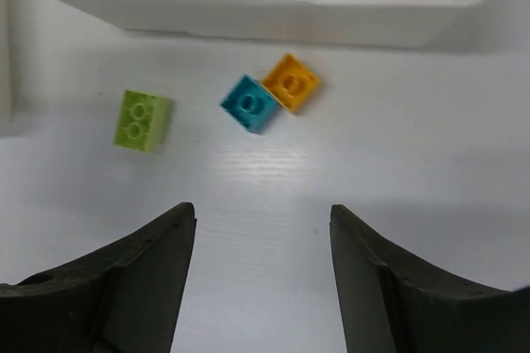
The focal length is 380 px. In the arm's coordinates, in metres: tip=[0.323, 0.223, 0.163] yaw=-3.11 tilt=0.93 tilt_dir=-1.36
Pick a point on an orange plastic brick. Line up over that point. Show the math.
Orange plastic brick: at (291, 82)
Spot straight below the gripper: (314, 197)
Gap right in the image ~ -0.014 m
Gap up in the image ~ 0.086 m
Image right, in the arm's axes = (cos(yaw), sin(yaw)) = (cos(-3.11), sin(-3.11)) = (-1.000, -0.032)
Image up, in the arm's axes = (-sin(yaw), cos(yaw)) = (0.032, -1.000)
Move = gap right * image right + gap up * image up = -0.014 * (-1.000, -0.032) + 0.086 * (0.032, -1.000) = (0.017, -0.086) m
Goal = tip + move = (0.323, 0.223) + (0.017, -0.086) = (0.340, 0.137) m
Length of the move = sqrt(0.017**2 + (-0.086)**2) = 0.088 m
Lined up to begin with (within 0.02 m)? 0.088 >= 0.02, so no
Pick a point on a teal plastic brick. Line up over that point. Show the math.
Teal plastic brick: at (250, 103)
Spot straight below the gripper: (314, 197)
Gap right in the image ~ -0.046 m
Gap up in the image ~ 0.072 m
Image right, in the arm's axes = (cos(yaw), sin(yaw)) = (cos(-3.11), sin(-3.11)) = (-1.000, -0.032)
Image up, in the arm's axes = (-sin(yaw), cos(yaw)) = (0.032, -1.000)
Move = gap right * image right + gap up * image up = -0.046 * (-1.000, -0.032) + 0.072 * (0.032, -1.000) = (0.048, -0.071) m
Goal = tip + move = (0.323, 0.223) + (0.048, -0.071) = (0.371, 0.152) m
Length of the move = sqrt(0.048**2 + (-0.071)**2) = 0.086 m
Lined up to begin with (within 0.02 m)? 0.086 >= 0.02, so no
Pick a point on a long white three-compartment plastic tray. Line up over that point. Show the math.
Long white three-compartment plastic tray: at (248, 16)
Spot straight below the gripper: (314, 197)
Gap right in the image ~ -0.034 m
Gap up in the image ~ 0.121 m
Image right, in the arm's axes = (cos(yaw), sin(yaw)) = (cos(-3.11), sin(-3.11)) = (-1.000, -0.032)
Image up, in the arm's axes = (-sin(yaw), cos(yaw)) = (0.032, -1.000)
Move = gap right * image right + gap up * image up = -0.034 * (-1.000, -0.032) + 0.121 * (0.032, -1.000) = (0.038, -0.120) m
Goal = tip + move = (0.323, 0.223) + (0.038, -0.120) = (0.361, 0.103) m
Length of the move = sqrt(0.038**2 + (-0.120)**2) = 0.126 m
Lined up to begin with (within 0.02 m)? 0.126 >= 0.02, so no
